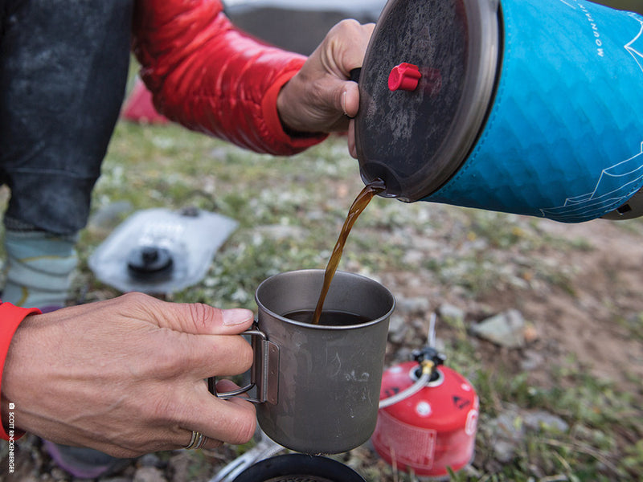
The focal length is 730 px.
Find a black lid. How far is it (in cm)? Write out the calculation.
Location: (149, 263)
Opposite edges: (127, 262), (173, 265)
Apparent size = √((173 − 127)² + (265 − 262)²) = 46 px
Physical size ≈ 5.0 cm
Distance from the camera = focal length × physical size ÷ apparent size = 730 × 5.0 ÷ 46 = 79.3 cm
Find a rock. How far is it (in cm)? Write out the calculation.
Location: (502, 329)
Opposite edges: (471, 329), (524, 329)
Apparent size = 524 − 471 = 53 px
Physical size ≈ 5.6 cm
Distance from the camera = focal length × physical size ÷ apparent size = 730 × 5.6 ÷ 53 = 77.1 cm
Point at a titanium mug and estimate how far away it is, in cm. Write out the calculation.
Location: (317, 361)
Opposite edges: (308, 452), (322, 271)
Apparent size = √((322 − 308)² + (452 − 271)²) = 182 px
Physical size ≈ 10.9 cm
Distance from the camera = focal length × physical size ÷ apparent size = 730 × 10.9 ÷ 182 = 43.7 cm
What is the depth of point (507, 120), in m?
0.401
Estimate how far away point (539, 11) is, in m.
0.409
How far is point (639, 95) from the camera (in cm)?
42.0
